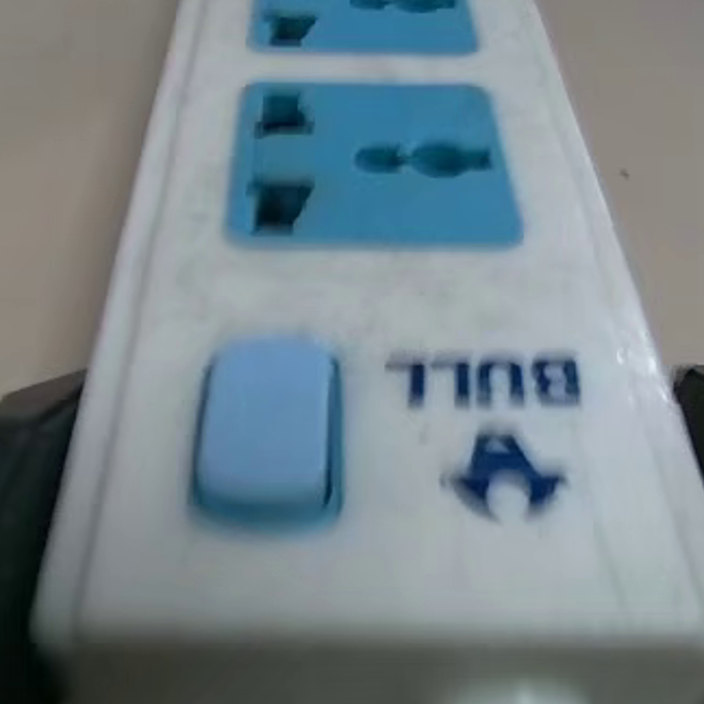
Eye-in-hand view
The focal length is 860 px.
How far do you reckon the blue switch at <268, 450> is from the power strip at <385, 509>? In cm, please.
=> 1.0 cm or so.
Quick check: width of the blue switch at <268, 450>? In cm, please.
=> Maybe 1.2 cm.
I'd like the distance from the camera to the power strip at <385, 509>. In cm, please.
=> Roughly 6.8 cm from the viewpoint.
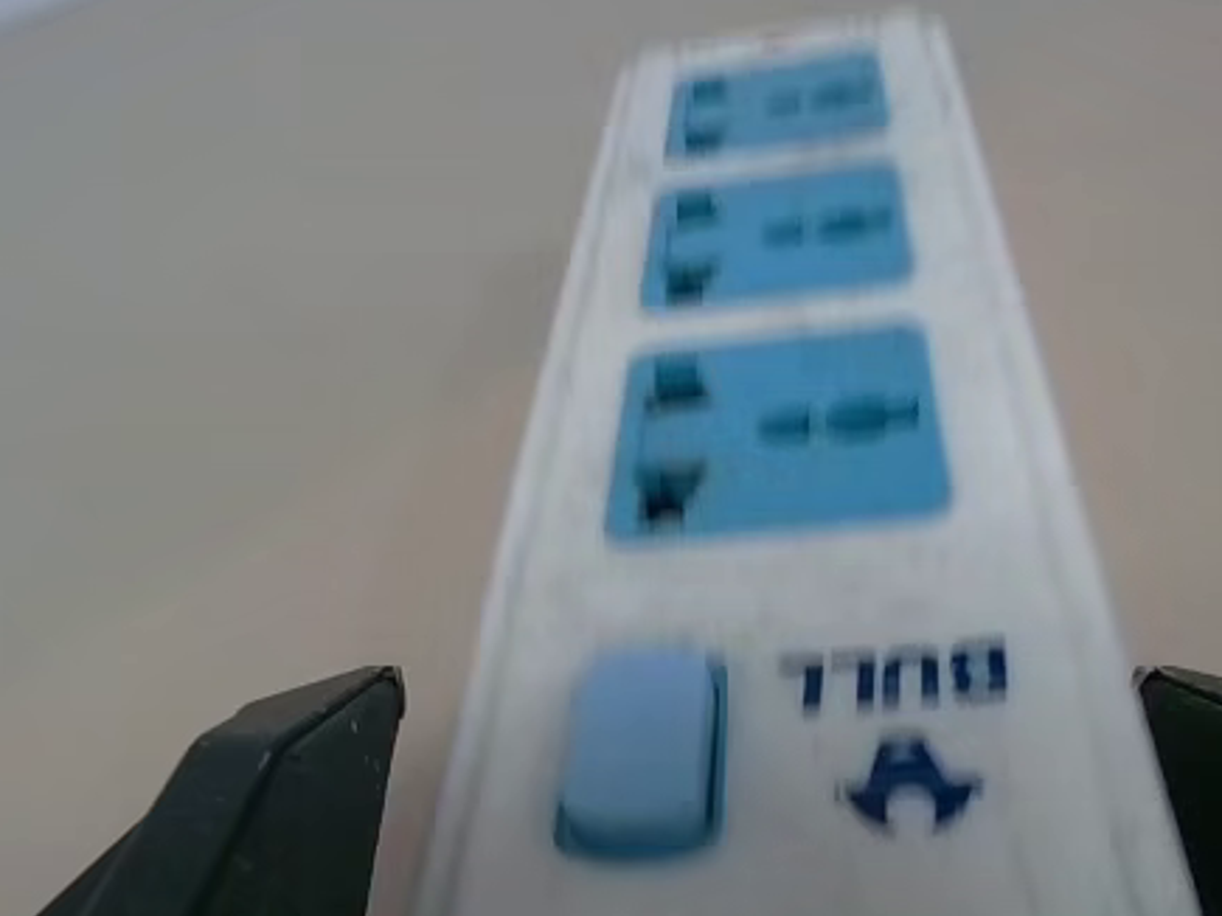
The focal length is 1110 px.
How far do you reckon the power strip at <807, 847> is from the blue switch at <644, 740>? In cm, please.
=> 1.4 cm or so.
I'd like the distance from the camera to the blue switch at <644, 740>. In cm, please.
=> Roughly 8.1 cm from the viewpoint.
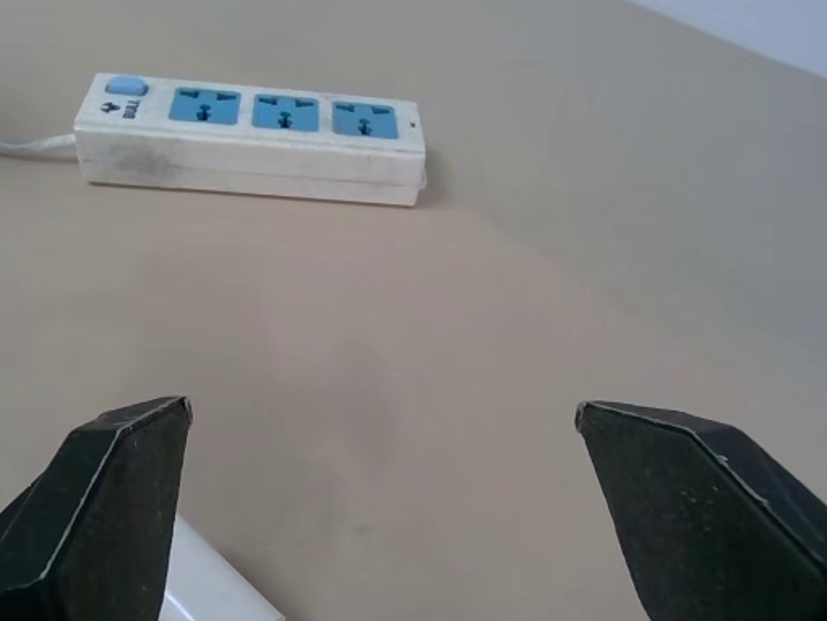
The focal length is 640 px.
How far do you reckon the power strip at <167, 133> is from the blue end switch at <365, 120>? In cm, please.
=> 10.0 cm or so.
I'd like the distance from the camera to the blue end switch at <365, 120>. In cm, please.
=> Roughly 33.0 cm from the viewpoint.
